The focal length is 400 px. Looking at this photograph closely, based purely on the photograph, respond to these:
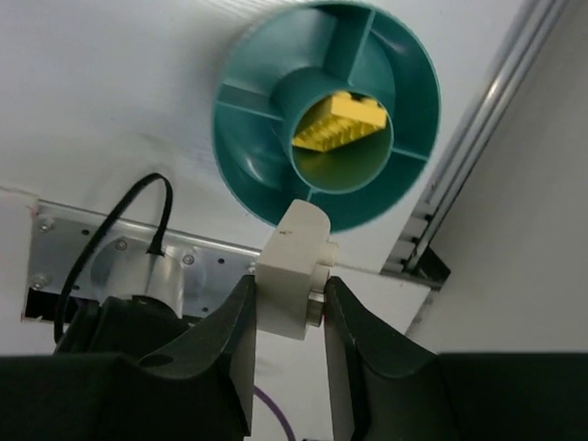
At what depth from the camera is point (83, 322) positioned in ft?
0.77

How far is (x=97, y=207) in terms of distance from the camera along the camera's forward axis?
341 mm

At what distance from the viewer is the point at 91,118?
30.7 centimetres

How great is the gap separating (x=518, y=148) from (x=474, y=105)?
6.7 cm

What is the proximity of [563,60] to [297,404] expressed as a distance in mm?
477

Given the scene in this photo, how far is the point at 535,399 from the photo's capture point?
0.102 feet

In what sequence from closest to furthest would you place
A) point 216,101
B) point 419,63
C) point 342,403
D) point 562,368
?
point 562,368 → point 342,403 → point 216,101 → point 419,63

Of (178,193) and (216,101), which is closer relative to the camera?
(216,101)

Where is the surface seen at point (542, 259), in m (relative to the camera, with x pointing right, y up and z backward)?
(0.217, -0.034, -0.338)

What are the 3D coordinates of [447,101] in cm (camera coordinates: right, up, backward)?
(13.8, 10.7, -35.2)

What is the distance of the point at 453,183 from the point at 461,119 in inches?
3.50

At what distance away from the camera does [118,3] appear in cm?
27.5

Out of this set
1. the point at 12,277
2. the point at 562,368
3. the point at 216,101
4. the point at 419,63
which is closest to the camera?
the point at 562,368

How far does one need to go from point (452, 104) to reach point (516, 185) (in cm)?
10.6

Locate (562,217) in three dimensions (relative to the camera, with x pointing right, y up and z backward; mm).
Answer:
(228, 2, -329)

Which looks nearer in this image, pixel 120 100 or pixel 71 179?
pixel 120 100

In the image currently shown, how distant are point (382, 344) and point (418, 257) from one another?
39.9cm

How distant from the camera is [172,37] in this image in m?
0.29

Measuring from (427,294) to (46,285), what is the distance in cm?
37.9

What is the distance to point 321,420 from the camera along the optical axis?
1.707ft

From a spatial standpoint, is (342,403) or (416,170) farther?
(416,170)

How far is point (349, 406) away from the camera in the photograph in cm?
7.2

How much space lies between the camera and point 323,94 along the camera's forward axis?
21.2 cm
